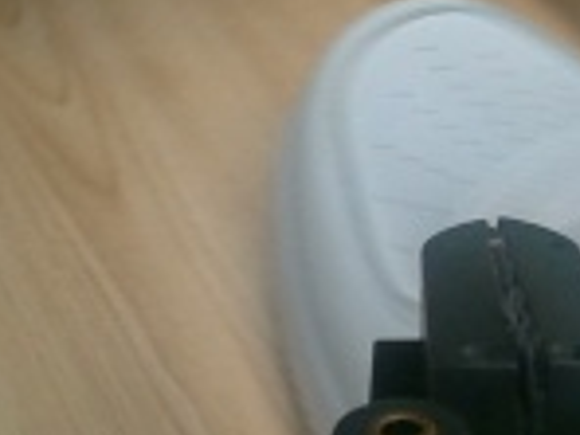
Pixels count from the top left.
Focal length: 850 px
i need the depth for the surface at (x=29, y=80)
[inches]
About 10.9 inches.

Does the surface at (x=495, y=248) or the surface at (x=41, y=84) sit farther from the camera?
The surface at (x=41, y=84) is farther.

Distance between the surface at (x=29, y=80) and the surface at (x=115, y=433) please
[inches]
roughly 4.7 inches

